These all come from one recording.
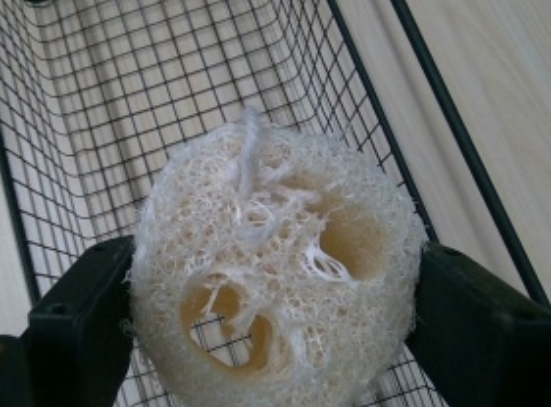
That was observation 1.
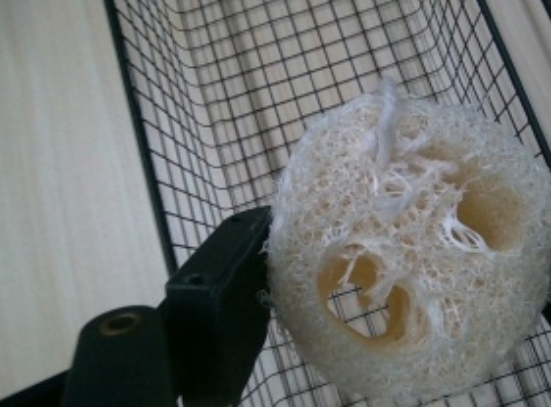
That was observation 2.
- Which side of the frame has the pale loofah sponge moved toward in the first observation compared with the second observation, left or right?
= left
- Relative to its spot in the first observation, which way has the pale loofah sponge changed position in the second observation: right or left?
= right
